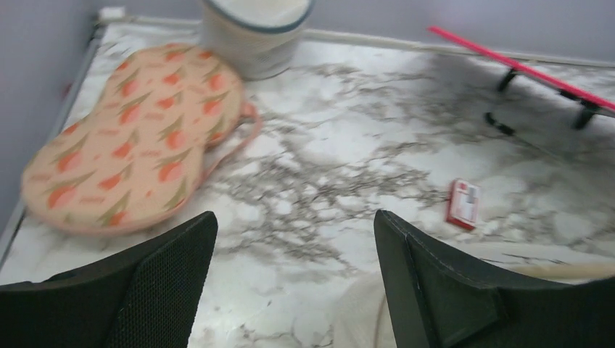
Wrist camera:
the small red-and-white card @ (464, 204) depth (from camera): 0.43 m
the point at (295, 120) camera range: 0.48 m
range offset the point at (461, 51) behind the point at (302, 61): 0.09 m
